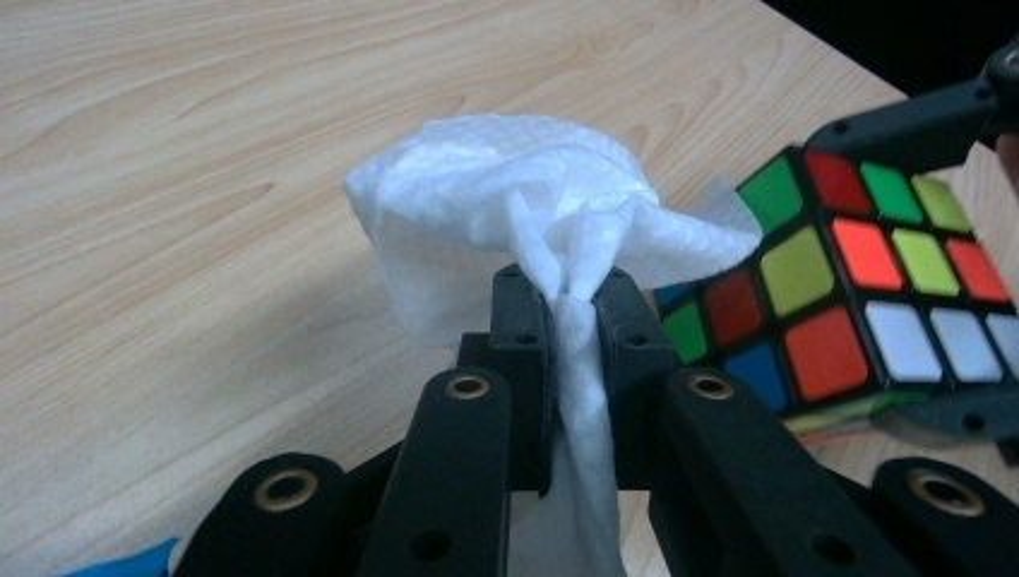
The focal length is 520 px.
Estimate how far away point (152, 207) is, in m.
0.170
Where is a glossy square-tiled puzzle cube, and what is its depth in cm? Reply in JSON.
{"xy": [859, 320], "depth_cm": 9.5}
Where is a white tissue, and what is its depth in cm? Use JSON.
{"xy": [496, 191], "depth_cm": 9.6}
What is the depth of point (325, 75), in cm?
22.7
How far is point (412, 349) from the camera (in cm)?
16.4
